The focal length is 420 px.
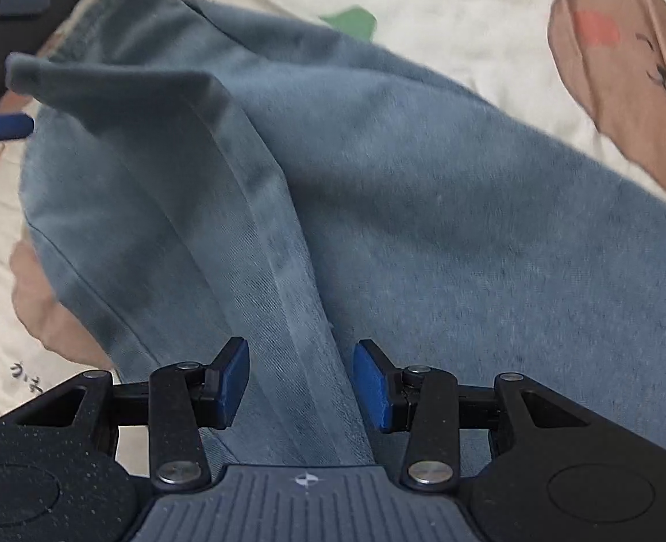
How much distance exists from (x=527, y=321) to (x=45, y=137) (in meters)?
0.346

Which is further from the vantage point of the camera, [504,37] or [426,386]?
[504,37]

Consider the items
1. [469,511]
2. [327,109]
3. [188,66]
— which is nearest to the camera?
[469,511]

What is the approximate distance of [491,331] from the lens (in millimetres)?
187

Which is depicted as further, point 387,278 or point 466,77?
point 466,77

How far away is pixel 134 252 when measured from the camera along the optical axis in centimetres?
24.8

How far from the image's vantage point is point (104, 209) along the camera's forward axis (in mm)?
259

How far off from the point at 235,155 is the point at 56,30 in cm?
48.7

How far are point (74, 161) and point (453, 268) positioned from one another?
26.6 centimetres

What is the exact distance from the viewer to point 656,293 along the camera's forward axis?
0.164 meters

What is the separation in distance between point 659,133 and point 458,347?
183 mm

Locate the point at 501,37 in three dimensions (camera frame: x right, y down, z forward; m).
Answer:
(0.116, -0.154, 0.238)

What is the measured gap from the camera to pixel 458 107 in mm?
202

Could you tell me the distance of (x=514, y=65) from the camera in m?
0.231

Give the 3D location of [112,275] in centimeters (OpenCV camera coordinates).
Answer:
(-14.0, 0.5, 24.5)

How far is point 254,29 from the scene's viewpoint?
243mm

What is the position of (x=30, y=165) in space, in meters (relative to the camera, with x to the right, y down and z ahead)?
(-0.234, -0.078, 0.261)

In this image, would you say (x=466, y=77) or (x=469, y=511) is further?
(x=466, y=77)

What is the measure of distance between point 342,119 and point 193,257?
0.116 metres

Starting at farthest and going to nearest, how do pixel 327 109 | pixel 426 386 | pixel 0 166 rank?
pixel 0 166 > pixel 327 109 > pixel 426 386

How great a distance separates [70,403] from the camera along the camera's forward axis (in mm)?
72

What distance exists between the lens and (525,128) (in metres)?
0.193

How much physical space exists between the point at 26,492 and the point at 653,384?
22.9 cm
